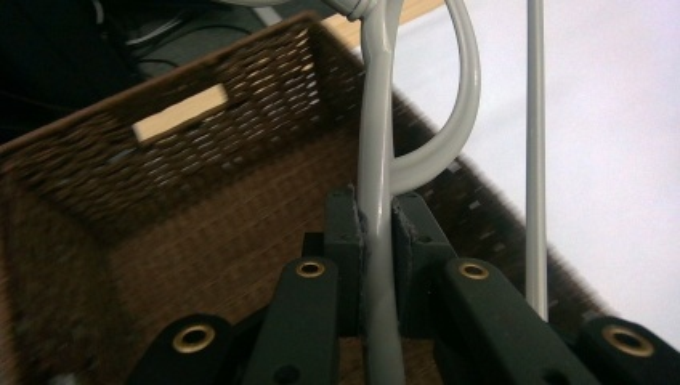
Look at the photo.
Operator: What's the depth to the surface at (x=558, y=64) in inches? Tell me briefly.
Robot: The camera depth at the surface at (x=558, y=64) is 16.4 inches.
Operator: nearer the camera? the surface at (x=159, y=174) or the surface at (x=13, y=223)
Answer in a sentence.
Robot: Of the surface at (x=159, y=174) and the surface at (x=13, y=223), the lower depth value goes to the surface at (x=13, y=223).
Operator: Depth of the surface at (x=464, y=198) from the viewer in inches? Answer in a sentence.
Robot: The distance between the lens and the surface at (x=464, y=198) is 9.3 inches.
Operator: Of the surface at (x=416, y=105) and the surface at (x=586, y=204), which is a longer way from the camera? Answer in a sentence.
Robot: Measured from the camera, the farther of the surface at (x=416, y=105) and the surface at (x=586, y=204) is the surface at (x=416, y=105).
